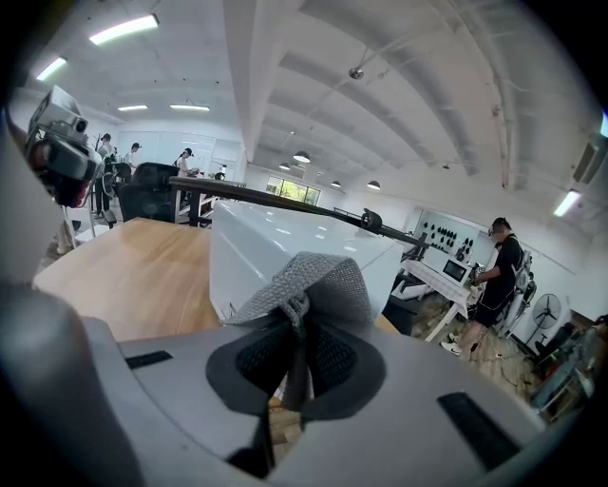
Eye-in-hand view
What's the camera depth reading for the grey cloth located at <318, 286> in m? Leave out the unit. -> 0.09
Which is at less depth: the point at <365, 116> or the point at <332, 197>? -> point at <365, 116>
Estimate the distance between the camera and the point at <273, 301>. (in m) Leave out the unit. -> 0.08
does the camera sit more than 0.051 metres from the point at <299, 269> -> yes
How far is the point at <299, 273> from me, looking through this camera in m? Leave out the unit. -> 0.09
